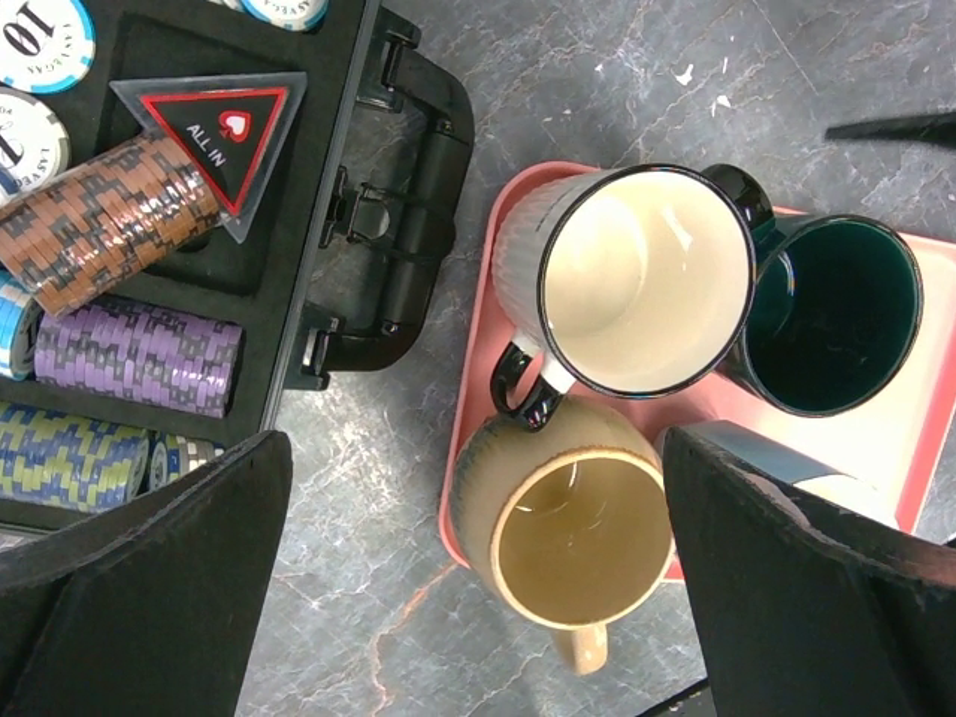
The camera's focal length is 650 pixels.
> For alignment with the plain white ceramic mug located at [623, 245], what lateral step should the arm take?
Right 0.059 m.
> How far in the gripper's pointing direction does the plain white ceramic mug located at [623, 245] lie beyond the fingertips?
0.119 m.
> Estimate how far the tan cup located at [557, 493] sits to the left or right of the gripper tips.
Right 0.044 m.
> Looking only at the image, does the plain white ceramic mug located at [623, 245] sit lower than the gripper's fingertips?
No.
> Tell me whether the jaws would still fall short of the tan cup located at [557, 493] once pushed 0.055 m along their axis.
Yes.
